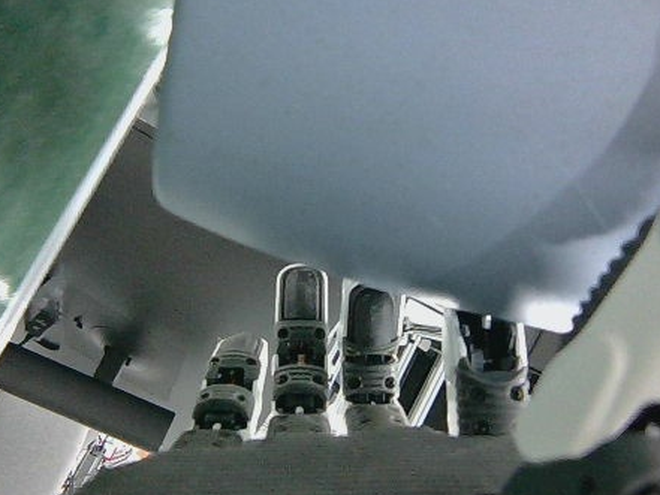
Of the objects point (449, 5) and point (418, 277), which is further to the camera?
point (418, 277)

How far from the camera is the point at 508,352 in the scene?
0.162m

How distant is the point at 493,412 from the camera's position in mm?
159

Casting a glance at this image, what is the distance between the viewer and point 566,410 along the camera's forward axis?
73 mm

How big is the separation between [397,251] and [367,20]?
38mm

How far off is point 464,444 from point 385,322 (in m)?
0.123

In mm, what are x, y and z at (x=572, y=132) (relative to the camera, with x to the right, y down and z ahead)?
(35, -17, 102)

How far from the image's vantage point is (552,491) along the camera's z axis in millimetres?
71

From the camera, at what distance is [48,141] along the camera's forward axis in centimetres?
17.7

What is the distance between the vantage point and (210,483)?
0.084 m

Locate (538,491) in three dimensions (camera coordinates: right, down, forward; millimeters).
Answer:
(22, 26, 73)

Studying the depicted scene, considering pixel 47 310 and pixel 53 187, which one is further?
pixel 47 310

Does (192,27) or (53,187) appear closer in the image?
(192,27)

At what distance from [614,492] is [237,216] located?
7.9cm

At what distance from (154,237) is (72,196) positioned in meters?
0.320

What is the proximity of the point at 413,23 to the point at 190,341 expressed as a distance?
1.773 feet

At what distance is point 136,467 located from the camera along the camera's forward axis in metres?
0.089

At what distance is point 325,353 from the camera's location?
21.4 cm

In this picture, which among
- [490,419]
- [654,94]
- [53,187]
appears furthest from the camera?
[53,187]

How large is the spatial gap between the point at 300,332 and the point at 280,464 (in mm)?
127

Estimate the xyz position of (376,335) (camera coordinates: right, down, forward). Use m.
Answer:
(0.014, 0.027, 0.216)

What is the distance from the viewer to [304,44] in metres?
0.108

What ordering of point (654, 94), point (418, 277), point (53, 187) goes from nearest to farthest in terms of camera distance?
point (654, 94)
point (418, 277)
point (53, 187)
